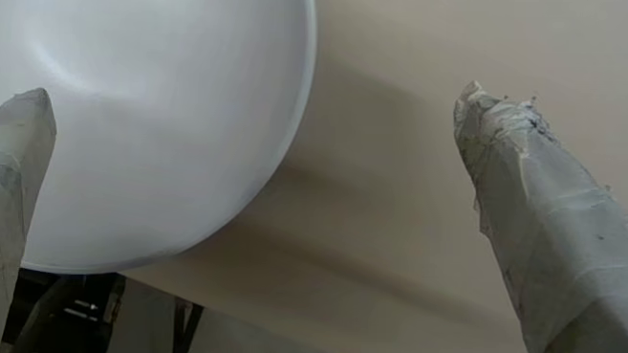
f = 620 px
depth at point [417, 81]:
20 cm
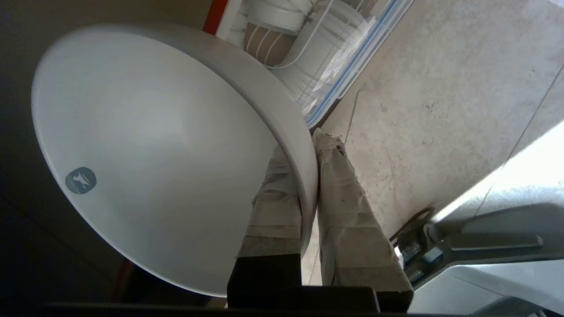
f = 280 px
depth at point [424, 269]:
52 cm
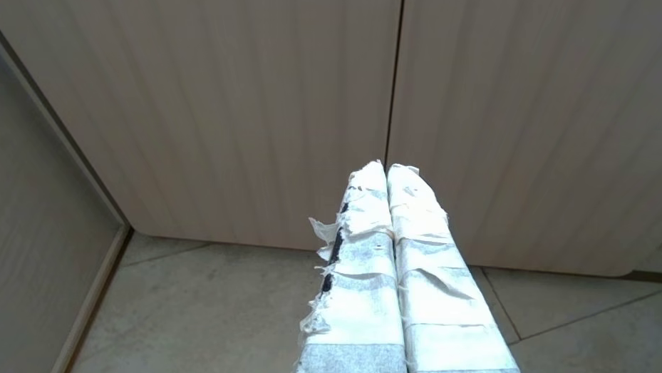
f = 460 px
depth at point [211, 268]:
83 cm
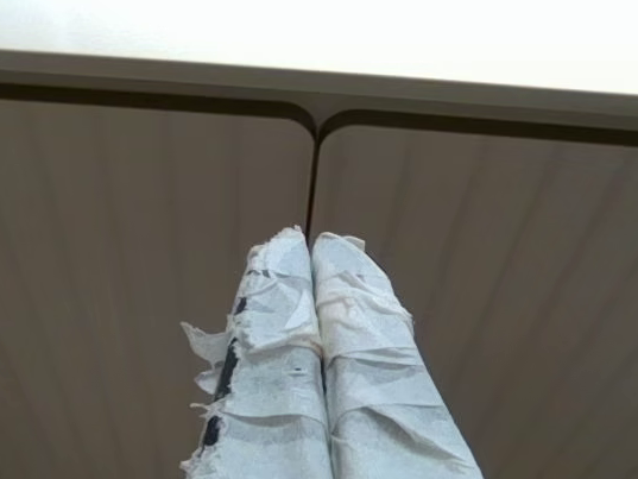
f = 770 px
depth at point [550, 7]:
53 cm
